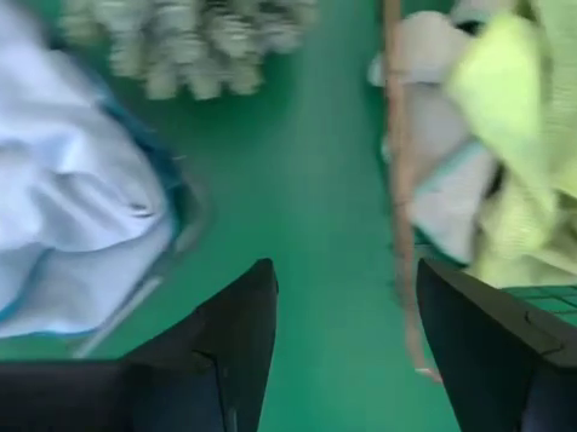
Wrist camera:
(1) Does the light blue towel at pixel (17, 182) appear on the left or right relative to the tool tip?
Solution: left
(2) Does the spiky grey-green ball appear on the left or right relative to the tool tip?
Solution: left
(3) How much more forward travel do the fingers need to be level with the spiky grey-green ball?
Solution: approximately 112 millimeters
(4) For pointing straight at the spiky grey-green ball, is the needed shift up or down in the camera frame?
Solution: up
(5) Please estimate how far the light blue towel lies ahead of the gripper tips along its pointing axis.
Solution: approximately 104 millimeters
